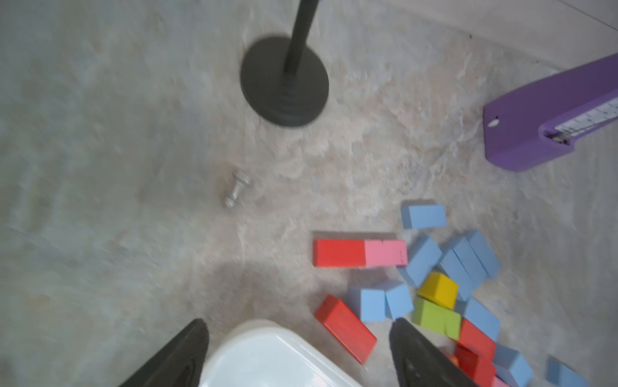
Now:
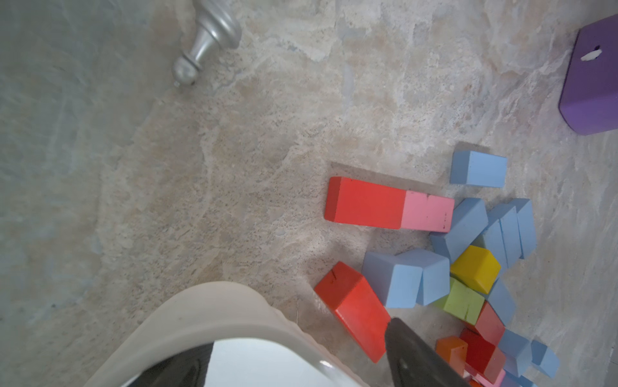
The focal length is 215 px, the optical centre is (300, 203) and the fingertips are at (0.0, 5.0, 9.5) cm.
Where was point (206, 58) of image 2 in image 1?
[239, 194]
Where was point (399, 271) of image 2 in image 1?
[366, 295]
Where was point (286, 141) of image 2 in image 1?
[283, 224]
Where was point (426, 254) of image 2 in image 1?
[391, 282]
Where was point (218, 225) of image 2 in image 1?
[249, 278]
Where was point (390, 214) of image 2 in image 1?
[356, 257]
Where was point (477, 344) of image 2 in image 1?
[465, 356]
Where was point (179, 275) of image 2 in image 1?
[230, 310]
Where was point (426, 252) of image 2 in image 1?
[393, 281]
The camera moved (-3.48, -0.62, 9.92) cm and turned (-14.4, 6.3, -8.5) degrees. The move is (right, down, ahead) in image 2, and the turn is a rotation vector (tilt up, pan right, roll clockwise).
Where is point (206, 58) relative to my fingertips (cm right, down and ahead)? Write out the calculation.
In image 1: (239, 194)
Lens distortion: small, but non-square pixels can throw off triangulation
Depth: about 10.9 cm
Right of the camera: about -4.8 cm
Down from the camera: about -6.9 cm
From the fingertips = (right, down, depth) - fingertips = (-4.8, -6.9, 10.9) - (0.0, 5.0, 9.5) = (-4.8, -11.9, 1.4) cm
Between the fingers? no
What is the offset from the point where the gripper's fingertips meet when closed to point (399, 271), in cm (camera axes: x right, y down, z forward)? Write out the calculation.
In image 1: (366, 295)
Lens distortion: small
Without the rotation = (366, 295) rotated by (14.4, -6.3, 8.5) degrees = (328, 241)
Parallax in x = 328 - 399 = -71 px
Pixels from centre = 328 - 300 = 28 px
Depth = (focal length * move right - pixels from centre * move ahead) / parallax = (215 * (-3.48) - 28 * 9.92) / (-71) = (-748.2 - 277.76) / (-71) = -1025.96 / (-71) = 14.5 cm
Right of the camera: about 6.7 cm
Down from the camera: about 4.3 cm
From the fingertips = (right, down, depth) - fingertips = (6.7, 4.3, 14.5) - (0.0, 5.0, 9.5) = (6.7, -0.7, 5.0) cm
Between the fingers? no
